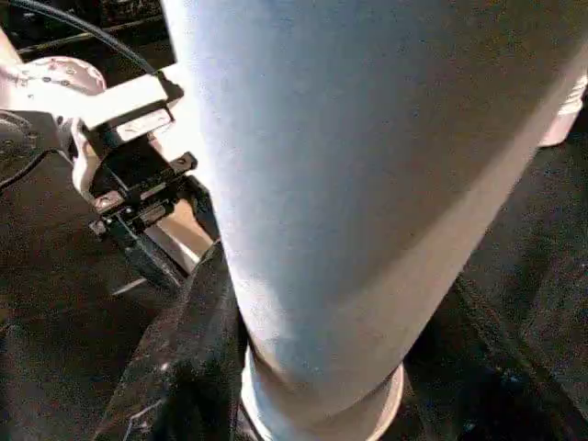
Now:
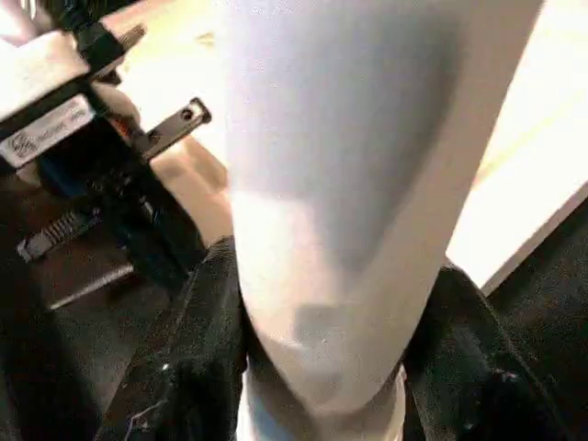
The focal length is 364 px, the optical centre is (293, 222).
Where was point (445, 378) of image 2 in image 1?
on the gripper
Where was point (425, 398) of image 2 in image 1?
on the gripper
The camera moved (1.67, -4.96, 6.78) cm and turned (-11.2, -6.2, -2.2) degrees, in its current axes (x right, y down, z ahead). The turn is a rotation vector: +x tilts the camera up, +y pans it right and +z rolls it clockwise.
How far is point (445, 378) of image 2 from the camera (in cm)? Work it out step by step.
In image 1: it moves with the camera, so can't triangulate
Estimated depth ≈ 7.2 cm
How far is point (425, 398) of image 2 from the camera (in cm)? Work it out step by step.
In image 1: it moves with the camera, so can't triangulate
Estimated depth ≈ 7.8 cm
